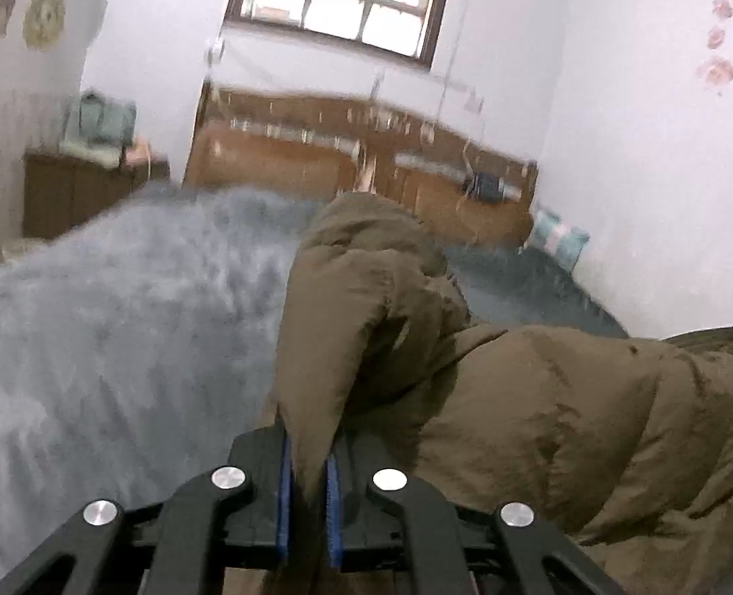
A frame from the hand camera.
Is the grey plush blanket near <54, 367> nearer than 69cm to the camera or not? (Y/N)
Y.
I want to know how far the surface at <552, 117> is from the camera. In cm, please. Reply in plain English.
In this image, the depth of the surface at <552, 117> is roughly 210cm.
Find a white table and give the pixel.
There isn't a white table in this view.
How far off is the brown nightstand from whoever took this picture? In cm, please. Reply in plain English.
By my estimate, the brown nightstand is 149cm from the camera.
